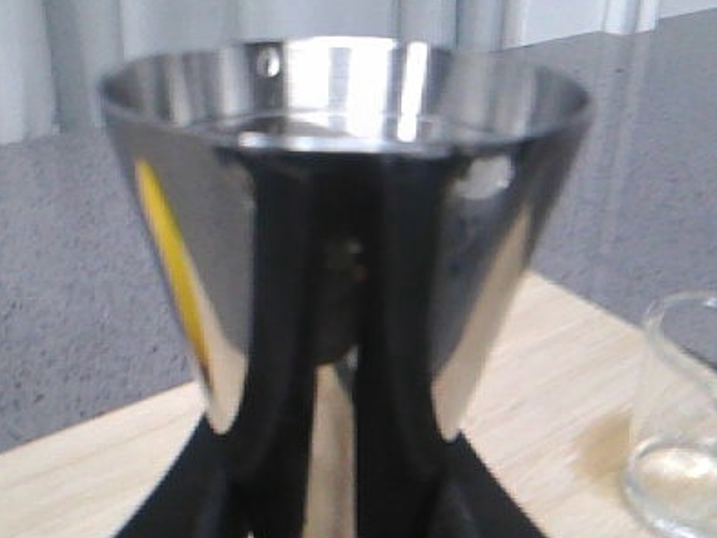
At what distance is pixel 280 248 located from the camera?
6.7 cm

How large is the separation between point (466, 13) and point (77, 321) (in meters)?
0.52

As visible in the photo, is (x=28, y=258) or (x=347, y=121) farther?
(x=28, y=258)

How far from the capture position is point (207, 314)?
76 millimetres

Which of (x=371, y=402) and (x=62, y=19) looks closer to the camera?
(x=371, y=402)

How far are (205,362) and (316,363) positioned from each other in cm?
1.3

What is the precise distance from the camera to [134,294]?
0.41 meters

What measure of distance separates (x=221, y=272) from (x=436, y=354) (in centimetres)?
1.9

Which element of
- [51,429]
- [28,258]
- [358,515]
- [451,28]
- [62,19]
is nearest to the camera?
[358,515]

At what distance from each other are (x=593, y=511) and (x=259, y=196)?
24.3 centimetres

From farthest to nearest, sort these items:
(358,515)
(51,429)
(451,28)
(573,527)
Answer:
(451,28)
(51,429)
(573,527)
(358,515)

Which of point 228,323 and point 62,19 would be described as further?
point 62,19

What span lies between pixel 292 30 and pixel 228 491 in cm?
63.0

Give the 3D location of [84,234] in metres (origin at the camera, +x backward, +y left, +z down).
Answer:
(-0.463, 0.142, -0.018)

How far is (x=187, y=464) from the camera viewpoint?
0.10m

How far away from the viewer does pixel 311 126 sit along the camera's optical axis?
106 mm

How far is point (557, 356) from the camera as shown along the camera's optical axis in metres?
0.35

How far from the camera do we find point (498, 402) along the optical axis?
0.33 m

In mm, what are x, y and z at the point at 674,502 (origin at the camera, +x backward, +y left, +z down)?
(-284, -96, 71)

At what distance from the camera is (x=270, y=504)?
0.295 ft

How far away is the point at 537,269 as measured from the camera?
0.45 m

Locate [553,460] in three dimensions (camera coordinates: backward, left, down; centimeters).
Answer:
(-30.2, -6.4, 6.2)

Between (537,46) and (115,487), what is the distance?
653mm
